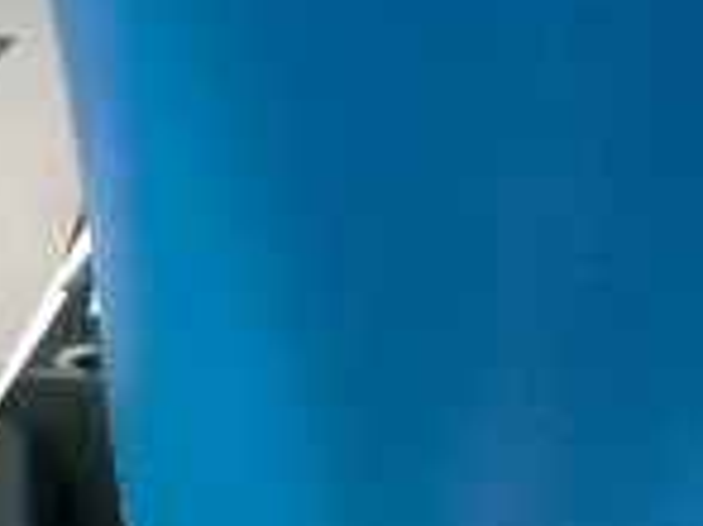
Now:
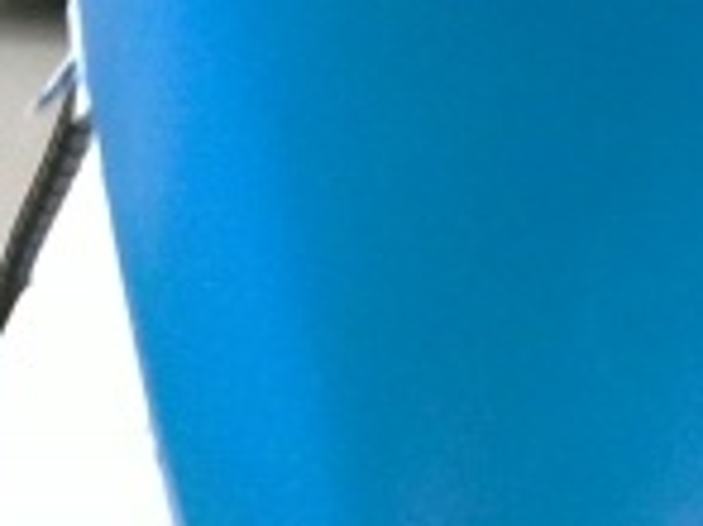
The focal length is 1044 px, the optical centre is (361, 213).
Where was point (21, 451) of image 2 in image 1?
hidden
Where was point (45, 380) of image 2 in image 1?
hidden
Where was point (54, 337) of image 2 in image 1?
hidden
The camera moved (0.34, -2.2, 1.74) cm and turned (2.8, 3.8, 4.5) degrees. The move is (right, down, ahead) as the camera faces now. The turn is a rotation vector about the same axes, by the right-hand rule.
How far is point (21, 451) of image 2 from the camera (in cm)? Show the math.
In image 1: hidden, so can't triangulate
Depth by eye ≈ 30.0 cm
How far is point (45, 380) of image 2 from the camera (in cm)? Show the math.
In image 1: hidden, so can't triangulate
Depth by eye ≈ 32.4 cm
